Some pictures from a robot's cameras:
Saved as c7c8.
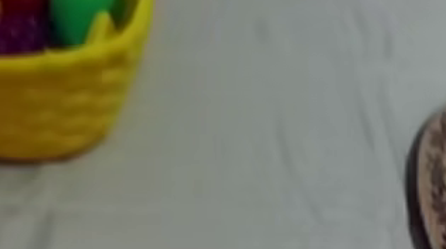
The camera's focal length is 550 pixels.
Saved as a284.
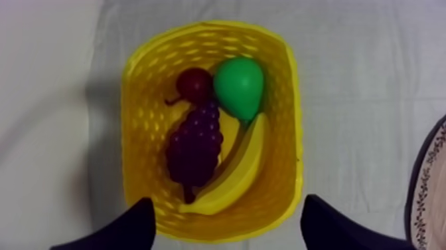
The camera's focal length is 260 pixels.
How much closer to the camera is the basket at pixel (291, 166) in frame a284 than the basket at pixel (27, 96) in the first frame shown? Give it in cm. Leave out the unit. 5.3
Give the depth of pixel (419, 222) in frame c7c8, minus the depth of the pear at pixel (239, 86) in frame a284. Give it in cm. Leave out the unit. 8.1
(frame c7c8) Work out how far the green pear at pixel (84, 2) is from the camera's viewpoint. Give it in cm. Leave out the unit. 41.2
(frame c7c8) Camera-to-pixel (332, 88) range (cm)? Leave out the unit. 46.6
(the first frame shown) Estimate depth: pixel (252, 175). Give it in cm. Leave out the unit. 39.6
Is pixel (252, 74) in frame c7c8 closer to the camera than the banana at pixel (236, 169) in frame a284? Nope
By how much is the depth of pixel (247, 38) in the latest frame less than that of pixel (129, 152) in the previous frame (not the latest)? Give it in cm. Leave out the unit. 13.2
